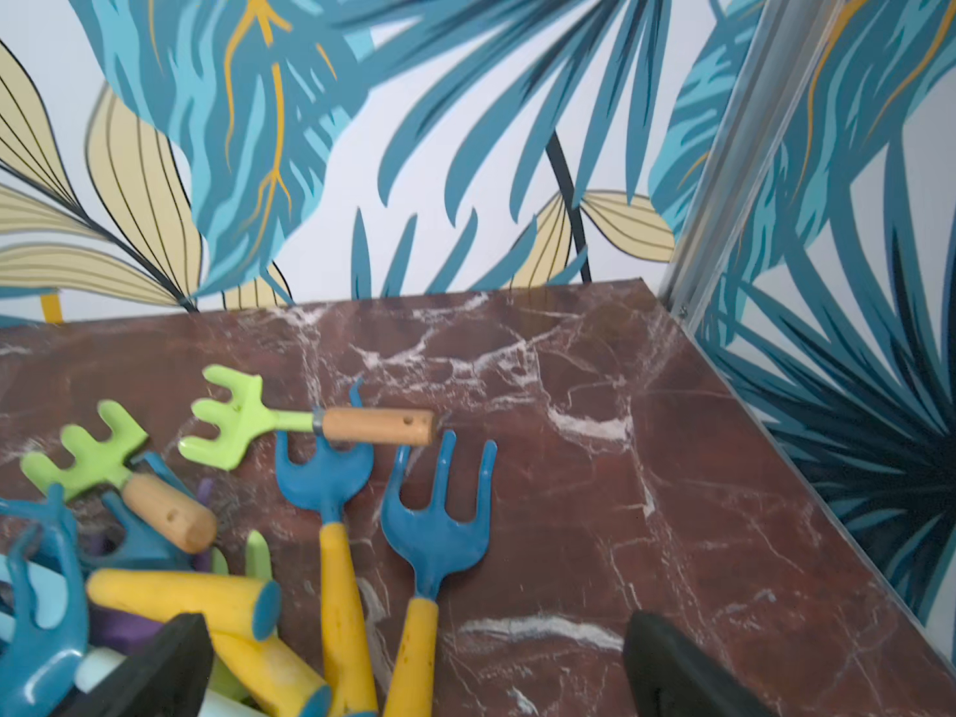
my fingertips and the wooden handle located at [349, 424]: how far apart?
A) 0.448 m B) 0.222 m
B)

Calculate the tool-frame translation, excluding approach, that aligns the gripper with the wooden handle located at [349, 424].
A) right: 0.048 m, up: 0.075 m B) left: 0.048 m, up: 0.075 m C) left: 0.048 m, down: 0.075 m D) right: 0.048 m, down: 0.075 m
C)

